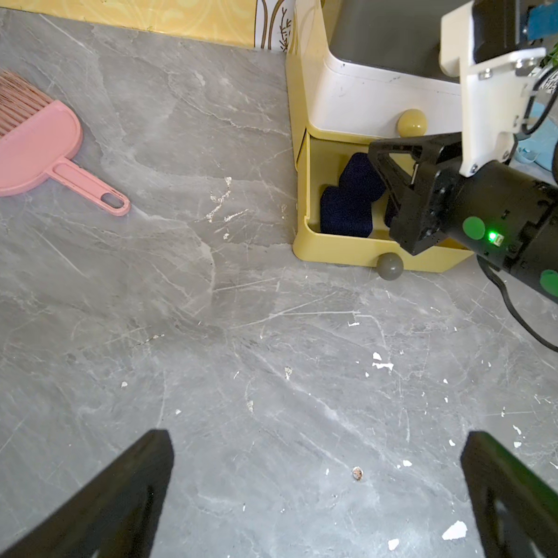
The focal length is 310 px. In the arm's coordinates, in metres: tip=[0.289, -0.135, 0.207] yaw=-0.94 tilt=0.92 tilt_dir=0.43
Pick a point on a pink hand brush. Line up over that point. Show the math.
Pink hand brush: at (3, 141)
Spot straight below the gripper: (253, 430)
Offset right in the picture ~ -0.266 m
Offset up in the picture ~ 0.245 m
Picture right, in the arm's axes = (cos(yaw), sin(yaw)) = (cos(-0.94), sin(-0.94)) = (0.590, -0.808)
Picture up, in the arm's axes = (-sin(yaw), cos(yaw)) = (0.808, 0.590)
Move = offset right * picture right + offset up * picture up = -0.266 * (0.590, -0.808) + 0.245 * (0.808, 0.590) = (0.041, 0.359) m
Target = tip + move = (0.289, -0.135) + (0.041, 0.359) = (0.330, 0.224) m
Distance to move = sqrt(0.041**2 + 0.359**2) = 0.361 m
Already lined up (within 0.02 m)? 0.361 >= 0.02, so no
